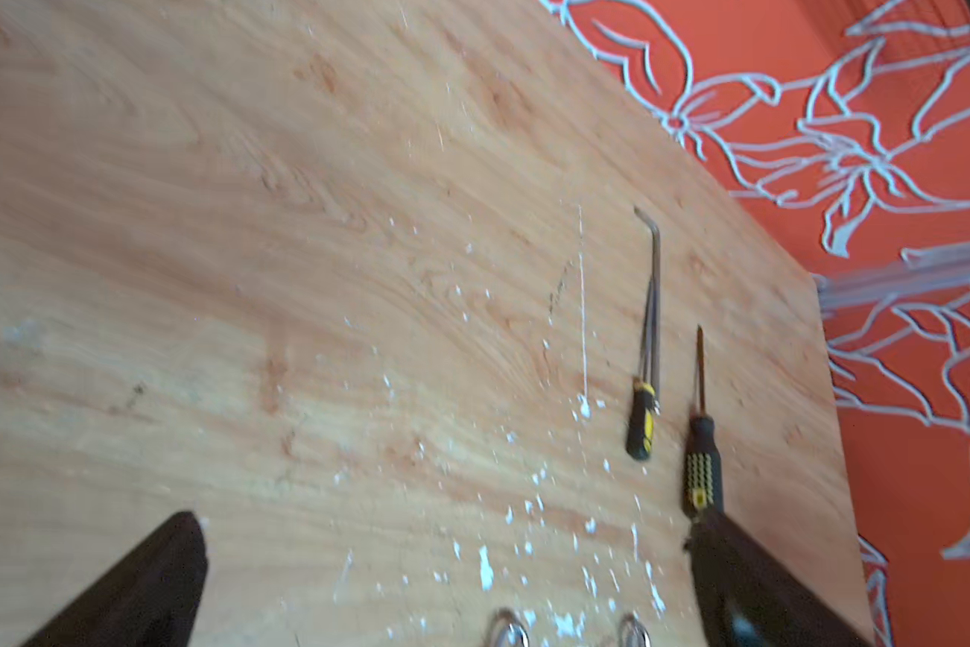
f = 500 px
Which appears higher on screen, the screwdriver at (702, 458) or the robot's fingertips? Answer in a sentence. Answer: In the frame, the screwdriver at (702, 458) appears higher than the robot's fingertips.
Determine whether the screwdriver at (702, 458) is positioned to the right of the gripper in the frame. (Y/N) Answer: Y
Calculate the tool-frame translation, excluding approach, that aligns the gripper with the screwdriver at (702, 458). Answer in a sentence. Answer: The alignment correction needed for the screwdriver at (702, 458) in the gripper's frame is 23.2 cm right and 26.4 cm down.
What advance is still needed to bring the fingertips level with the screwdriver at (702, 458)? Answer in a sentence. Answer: Moving straight along its axis, the tool tip reaches the level of the screwdriver at (702, 458) after 25.4 cm.
